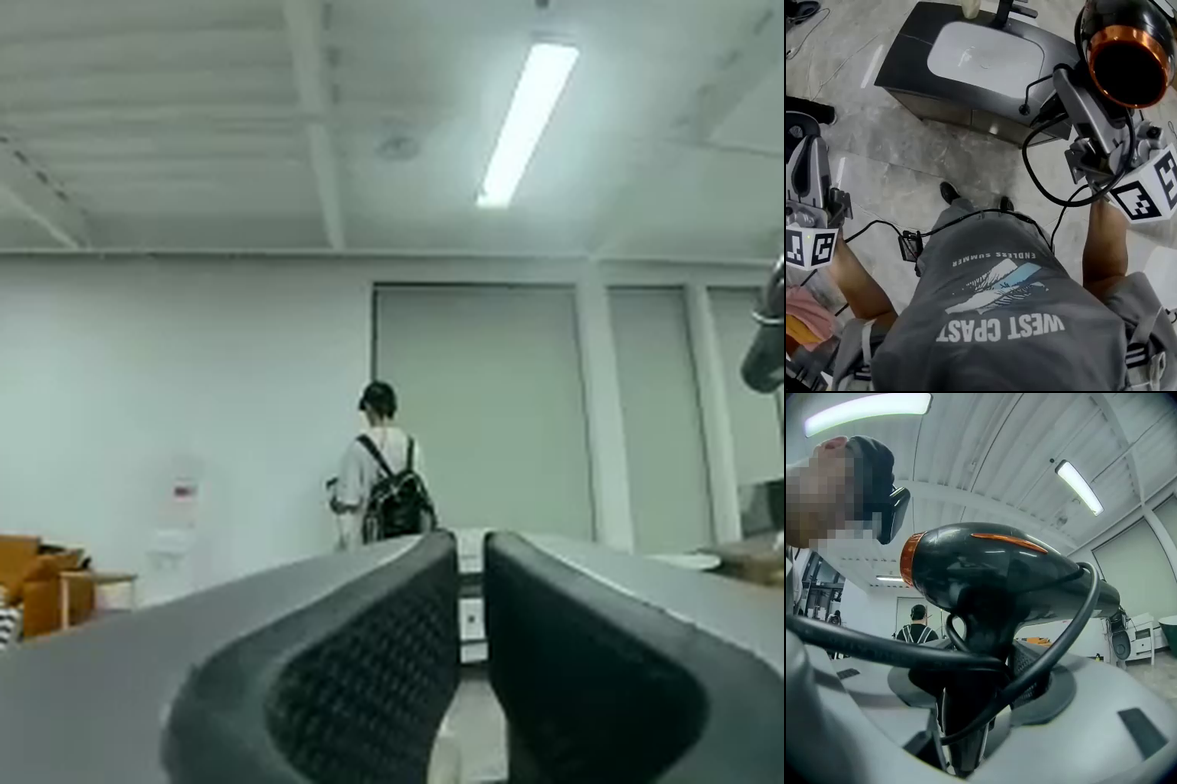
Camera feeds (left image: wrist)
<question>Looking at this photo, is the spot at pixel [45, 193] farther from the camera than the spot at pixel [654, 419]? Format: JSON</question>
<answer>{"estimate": false}</answer>
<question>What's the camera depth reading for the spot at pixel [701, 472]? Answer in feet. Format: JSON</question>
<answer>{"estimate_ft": 11.5}</answer>
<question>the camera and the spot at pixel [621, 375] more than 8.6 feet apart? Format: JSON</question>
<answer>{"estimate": true}</answer>
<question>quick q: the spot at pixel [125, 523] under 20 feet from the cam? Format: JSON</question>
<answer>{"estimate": true}</answer>
